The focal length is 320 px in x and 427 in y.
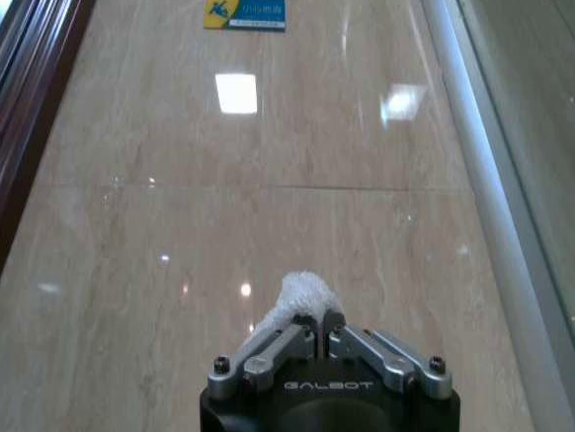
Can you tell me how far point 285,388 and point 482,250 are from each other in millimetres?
323

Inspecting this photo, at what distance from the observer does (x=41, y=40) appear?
1.524 feet

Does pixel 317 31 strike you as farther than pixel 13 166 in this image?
Yes

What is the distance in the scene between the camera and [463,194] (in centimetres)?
38.5

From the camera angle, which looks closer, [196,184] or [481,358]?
[481,358]

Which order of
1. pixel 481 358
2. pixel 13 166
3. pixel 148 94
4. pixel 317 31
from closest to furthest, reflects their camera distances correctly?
1. pixel 481 358
2. pixel 13 166
3. pixel 148 94
4. pixel 317 31

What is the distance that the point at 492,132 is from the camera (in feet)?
1.28

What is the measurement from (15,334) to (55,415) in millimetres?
76

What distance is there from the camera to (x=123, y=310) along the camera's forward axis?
1.051 ft

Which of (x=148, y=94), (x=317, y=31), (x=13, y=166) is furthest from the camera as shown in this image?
(x=317, y=31)

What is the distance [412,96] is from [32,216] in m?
0.49

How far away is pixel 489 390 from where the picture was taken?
29.7cm

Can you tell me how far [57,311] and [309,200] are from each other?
271 mm

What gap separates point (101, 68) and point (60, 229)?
193 millimetres

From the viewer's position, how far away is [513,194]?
1.153 feet

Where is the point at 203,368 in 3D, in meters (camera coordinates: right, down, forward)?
(-0.079, 0.107, 0.302)

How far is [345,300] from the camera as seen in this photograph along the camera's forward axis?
329 millimetres

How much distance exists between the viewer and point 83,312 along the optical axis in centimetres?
31.9

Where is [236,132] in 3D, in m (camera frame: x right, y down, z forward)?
(-0.065, -0.079, 0.410)

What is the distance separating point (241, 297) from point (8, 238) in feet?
0.82

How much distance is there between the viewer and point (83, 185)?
37.5 cm

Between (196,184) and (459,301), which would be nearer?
(459,301)

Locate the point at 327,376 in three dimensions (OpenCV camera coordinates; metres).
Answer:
(0.017, 0.050, 0.131)
